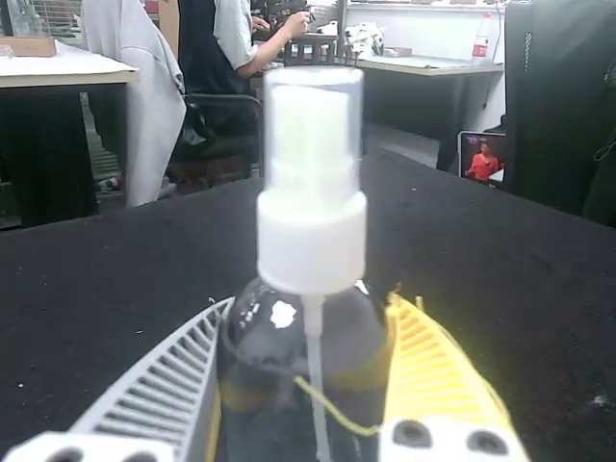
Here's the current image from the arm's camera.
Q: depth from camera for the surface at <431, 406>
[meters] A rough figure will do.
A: 0.09
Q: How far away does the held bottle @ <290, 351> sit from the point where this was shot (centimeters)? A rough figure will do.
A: 10
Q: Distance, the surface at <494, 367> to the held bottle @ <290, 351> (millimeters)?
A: 163
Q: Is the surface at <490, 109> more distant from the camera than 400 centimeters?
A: No.
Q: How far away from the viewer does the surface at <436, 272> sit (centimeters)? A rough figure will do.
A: 30
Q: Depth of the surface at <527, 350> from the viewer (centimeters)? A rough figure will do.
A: 23
